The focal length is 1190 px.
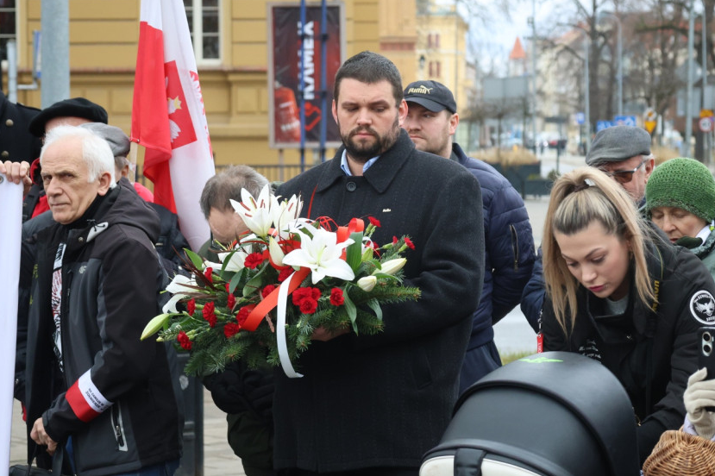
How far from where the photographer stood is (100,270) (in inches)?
167

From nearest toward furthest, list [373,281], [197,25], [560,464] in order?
1. [560,464]
2. [373,281]
3. [197,25]

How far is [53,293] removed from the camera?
4.41 m

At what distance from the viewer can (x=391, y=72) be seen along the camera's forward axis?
4111 mm

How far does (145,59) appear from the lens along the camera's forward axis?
6834 mm

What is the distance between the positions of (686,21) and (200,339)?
66.2 metres

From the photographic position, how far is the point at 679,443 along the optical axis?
3.19 meters

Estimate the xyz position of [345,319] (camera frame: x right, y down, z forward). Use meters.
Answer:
(-0.04, 0.24, 3.55)

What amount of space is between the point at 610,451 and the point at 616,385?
0.26 metres

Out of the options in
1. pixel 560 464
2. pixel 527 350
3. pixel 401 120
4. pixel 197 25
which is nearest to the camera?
pixel 560 464

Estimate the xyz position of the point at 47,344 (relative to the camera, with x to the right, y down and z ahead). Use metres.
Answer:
(-1.16, 0.40, 4.47)

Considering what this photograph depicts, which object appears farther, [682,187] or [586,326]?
[682,187]

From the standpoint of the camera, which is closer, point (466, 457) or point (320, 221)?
point (466, 457)

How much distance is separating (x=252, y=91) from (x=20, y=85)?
4137 mm

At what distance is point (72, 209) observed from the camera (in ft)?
14.3

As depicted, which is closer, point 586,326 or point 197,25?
point 586,326

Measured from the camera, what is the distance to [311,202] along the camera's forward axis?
13.7 ft

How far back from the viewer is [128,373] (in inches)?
164

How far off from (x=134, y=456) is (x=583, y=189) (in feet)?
5.95

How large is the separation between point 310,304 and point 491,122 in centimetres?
5617

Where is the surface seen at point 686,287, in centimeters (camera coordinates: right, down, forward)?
(103, 15, 371)

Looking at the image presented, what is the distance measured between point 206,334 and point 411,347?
2.23ft

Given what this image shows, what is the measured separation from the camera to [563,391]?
10.4 feet
